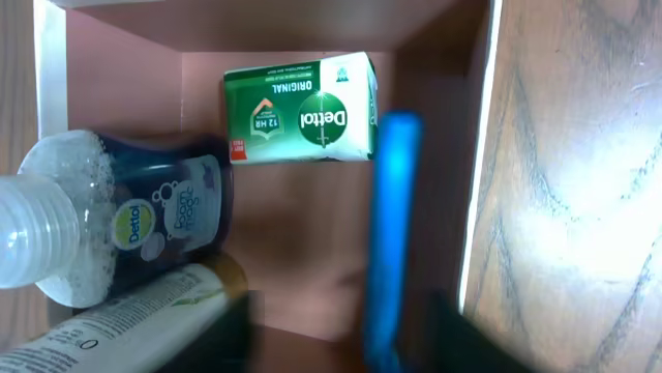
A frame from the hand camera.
Measured from the fingertips, the green packet is 118 millimeters away.
Along the gripper's own axes, the bottle near <116, 203> is offset from the fingertips by 93 millimeters left, 2 millimeters up and 55 millimeters forward.
